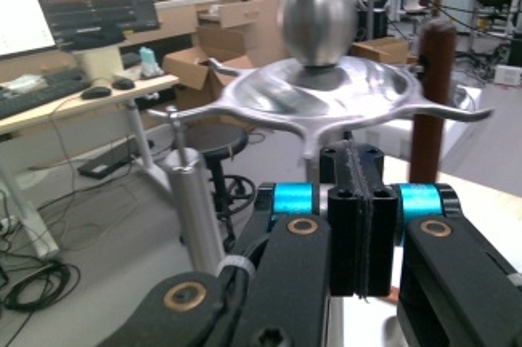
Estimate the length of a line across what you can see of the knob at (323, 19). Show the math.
Physical size ≈ 3.1 cm
Edges: (278, 19), (355, 19)
Size in the image = 355 - 278 = 77 px
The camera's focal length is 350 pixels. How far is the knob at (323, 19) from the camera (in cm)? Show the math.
Distance from the camera = focal length × physical size / size in the image = 350 × 3.1 / 77 = 14.1 cm
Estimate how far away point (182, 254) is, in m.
1.467
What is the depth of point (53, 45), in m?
1.449
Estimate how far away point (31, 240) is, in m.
1.513
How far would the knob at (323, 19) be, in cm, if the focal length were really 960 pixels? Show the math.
Distance from the camera = focal length × physical size / size in the image = 960 × 3.1 / 77 = 38.6 cm
